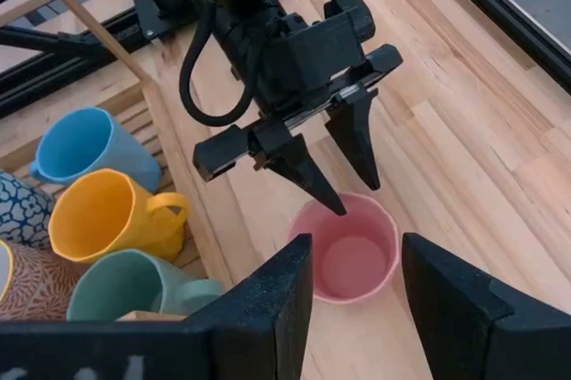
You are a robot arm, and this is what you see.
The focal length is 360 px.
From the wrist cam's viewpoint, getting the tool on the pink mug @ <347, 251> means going down.
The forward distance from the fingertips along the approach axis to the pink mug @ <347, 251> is 8.5in.
